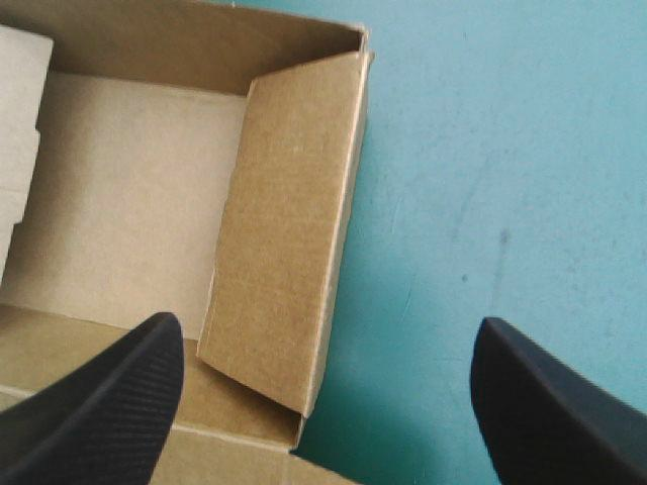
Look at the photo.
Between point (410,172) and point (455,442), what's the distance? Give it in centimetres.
approx 17.6 centimetres
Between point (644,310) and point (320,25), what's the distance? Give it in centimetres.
approx 26.5 centimetres
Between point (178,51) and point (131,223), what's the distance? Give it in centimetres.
approx 12.6 centimetres
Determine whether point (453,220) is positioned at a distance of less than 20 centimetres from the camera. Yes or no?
no
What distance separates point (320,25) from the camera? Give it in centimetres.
I'd estimate 24.1 centimetres.
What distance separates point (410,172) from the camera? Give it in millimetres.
That's 341 millimetres.
